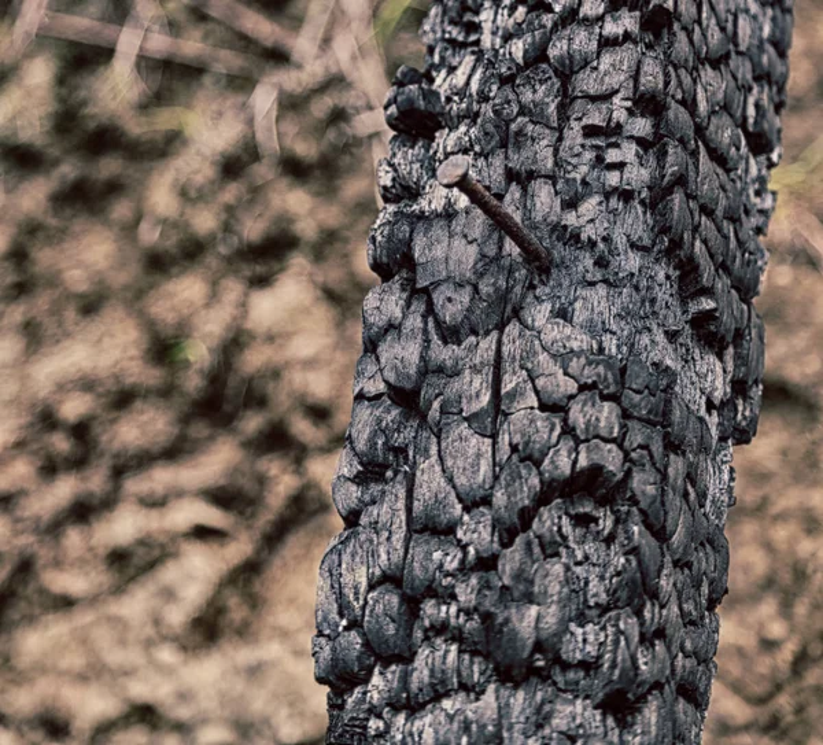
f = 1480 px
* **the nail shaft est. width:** 5 millimetres.
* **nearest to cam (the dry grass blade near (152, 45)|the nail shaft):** The nail shaft.
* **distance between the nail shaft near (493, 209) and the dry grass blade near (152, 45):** 396 millimetres.
